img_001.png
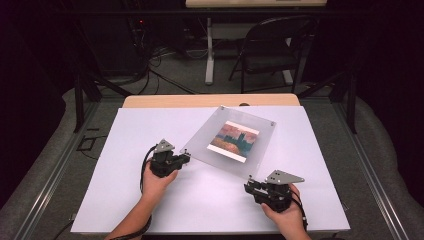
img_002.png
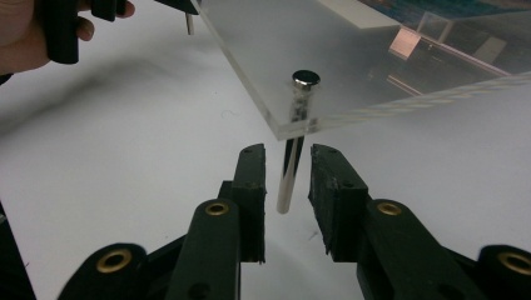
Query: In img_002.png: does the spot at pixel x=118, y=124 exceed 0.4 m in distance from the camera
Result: No
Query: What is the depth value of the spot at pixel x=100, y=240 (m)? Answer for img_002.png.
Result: 0.162
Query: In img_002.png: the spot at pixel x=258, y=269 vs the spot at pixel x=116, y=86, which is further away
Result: spot at pixel x=116, y=86
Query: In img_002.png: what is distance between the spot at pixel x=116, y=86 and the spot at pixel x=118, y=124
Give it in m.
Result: 0.066
